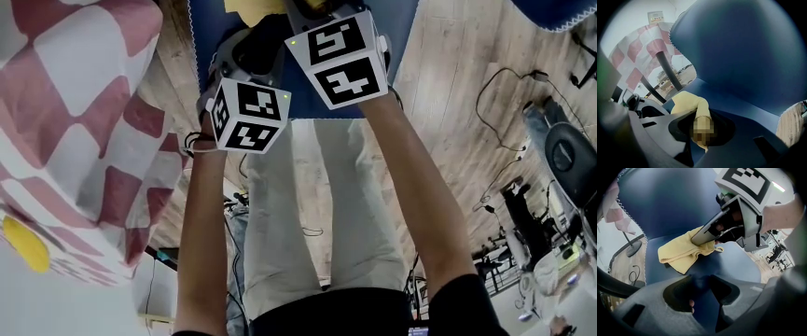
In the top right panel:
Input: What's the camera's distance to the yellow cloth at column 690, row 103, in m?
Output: roughly 0.125 m
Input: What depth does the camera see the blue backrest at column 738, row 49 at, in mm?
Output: roughly 70 mm
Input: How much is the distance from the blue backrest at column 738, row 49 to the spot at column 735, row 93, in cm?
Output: roughly 13.1 cm
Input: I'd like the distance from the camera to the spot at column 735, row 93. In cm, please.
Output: roughly 14.9 cm
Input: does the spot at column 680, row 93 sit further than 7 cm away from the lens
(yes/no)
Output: yes
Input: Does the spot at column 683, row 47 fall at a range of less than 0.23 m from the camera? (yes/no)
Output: yes
